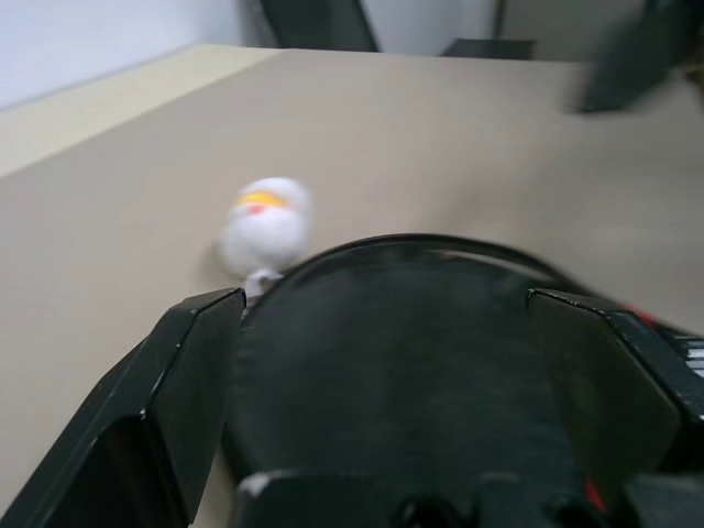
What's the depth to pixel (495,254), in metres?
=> about 0.257 m
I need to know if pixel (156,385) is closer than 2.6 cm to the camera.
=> no
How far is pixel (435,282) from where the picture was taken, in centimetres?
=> about 24.5 cm
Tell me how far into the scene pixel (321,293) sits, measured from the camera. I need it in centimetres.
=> about 23.7 cm
